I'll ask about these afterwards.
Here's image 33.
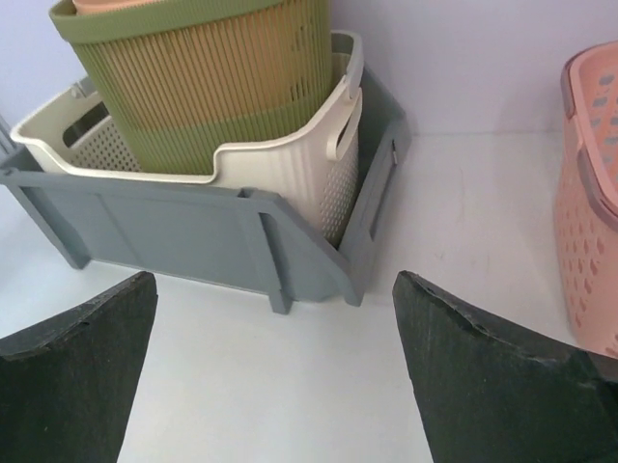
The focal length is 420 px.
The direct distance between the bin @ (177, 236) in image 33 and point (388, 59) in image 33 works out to 39.7 cm.
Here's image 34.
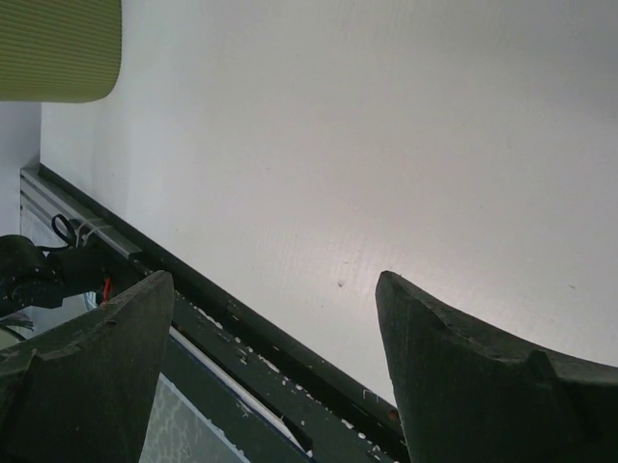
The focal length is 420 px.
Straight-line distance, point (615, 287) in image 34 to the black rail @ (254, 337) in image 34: 29.0 cm.
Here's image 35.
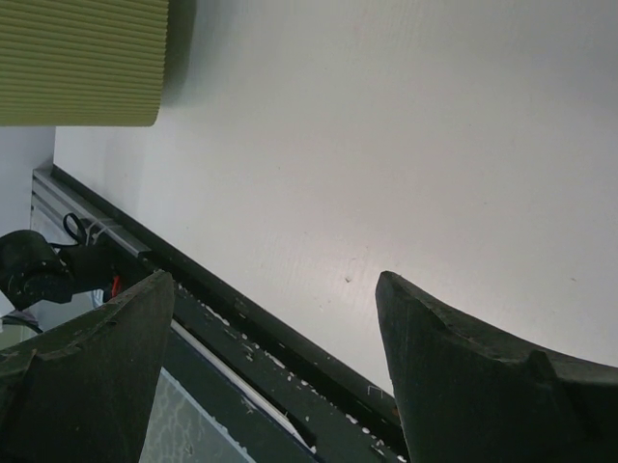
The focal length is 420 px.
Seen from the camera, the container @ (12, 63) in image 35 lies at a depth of 30.2 cm.
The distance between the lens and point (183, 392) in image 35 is 49.2 cm.
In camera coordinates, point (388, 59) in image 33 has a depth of 61.1 cm.
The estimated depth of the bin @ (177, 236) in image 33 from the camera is 45.7 cm.
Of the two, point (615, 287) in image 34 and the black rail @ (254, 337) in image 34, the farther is the black rail @ (254, 337) in image 34.
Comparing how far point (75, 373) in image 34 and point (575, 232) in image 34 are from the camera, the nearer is point (75, 373) in image 34.
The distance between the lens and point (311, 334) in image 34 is 36.2 cm.
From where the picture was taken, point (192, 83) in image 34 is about 40.9 cm away.
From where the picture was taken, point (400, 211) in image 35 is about 31.3 cm away.
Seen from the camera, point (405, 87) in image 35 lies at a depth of 30.2 cm.
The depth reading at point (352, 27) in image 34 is 30.0 cm.
